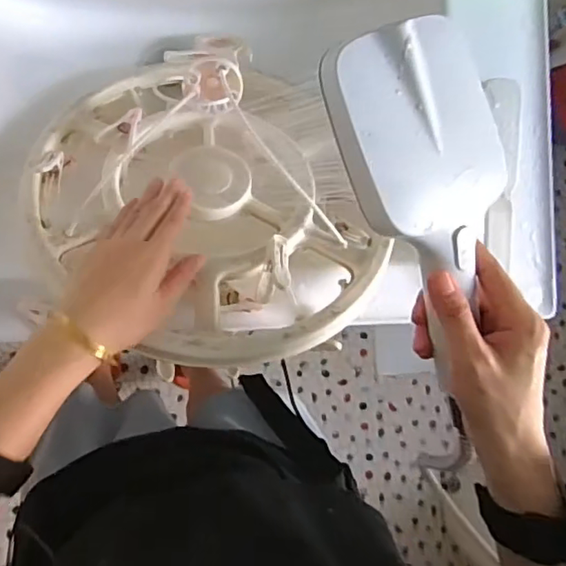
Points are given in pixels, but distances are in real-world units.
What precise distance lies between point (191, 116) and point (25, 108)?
6.82 inches

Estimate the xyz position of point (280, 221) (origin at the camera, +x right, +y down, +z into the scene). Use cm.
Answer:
(-0.6, -6.0, 51.3)

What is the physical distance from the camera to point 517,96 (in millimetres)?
528

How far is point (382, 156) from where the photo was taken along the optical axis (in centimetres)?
32.4

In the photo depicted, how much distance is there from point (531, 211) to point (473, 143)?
10.22 inches

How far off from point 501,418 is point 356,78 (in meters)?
0.217

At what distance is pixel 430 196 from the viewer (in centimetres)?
34.2

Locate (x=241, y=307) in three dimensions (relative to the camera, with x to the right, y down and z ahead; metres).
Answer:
(-0.040, 0.018, 0.483)

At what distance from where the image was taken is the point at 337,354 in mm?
1433

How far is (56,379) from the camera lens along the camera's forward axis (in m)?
0.348

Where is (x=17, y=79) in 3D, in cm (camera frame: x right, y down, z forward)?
(-26.9, -20.5, 49.0)

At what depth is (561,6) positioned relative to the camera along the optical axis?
2.940 ft

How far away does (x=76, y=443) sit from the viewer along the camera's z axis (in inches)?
22.95

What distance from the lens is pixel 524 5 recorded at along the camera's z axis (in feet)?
1.792

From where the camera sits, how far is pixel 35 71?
501 mm

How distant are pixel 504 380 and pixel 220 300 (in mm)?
224

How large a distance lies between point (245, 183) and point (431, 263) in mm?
216

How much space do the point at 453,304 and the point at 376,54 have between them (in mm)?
156
